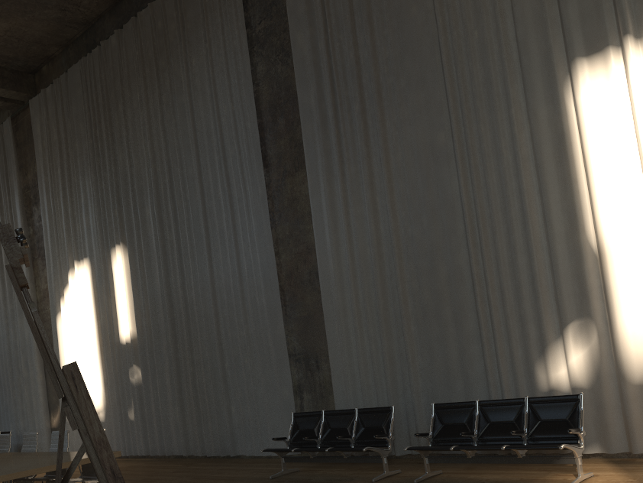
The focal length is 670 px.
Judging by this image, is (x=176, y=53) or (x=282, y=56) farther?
(x=176, y=53)

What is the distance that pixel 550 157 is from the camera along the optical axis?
25.8 ft

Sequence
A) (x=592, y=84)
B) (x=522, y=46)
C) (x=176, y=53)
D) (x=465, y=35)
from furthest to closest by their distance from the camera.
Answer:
1. (x=176, y=53)
2. (x=465, y=35)
3. (x=522, y=46)
4. (x=592, y=84)

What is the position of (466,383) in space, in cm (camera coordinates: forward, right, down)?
(841, 185, 180)

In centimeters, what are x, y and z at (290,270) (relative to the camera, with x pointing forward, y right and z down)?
(1081, -50, 48)

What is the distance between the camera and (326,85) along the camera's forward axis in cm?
1023

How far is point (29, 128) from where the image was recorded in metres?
17.1

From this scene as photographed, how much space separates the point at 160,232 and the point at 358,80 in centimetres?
517

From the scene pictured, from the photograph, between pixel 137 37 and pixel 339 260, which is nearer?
pixel 339 260

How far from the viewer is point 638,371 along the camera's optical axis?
277 inches

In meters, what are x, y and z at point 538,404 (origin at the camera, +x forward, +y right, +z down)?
(6.96, 2.30, 1.72)

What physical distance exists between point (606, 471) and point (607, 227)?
8.52ft

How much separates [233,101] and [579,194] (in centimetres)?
625

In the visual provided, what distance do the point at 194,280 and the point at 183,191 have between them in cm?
165

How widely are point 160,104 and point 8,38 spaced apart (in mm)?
4750

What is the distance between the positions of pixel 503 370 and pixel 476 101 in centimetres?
332

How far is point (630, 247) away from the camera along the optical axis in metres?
7.20

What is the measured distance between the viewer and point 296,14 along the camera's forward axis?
423 inches

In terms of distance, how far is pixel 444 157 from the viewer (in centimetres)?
880

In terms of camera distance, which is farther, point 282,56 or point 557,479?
point 282,56

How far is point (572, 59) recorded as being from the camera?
25.3 ft

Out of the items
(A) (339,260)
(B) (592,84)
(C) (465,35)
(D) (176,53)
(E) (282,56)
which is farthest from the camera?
(D) (176,53)

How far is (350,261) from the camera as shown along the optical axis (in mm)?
9690
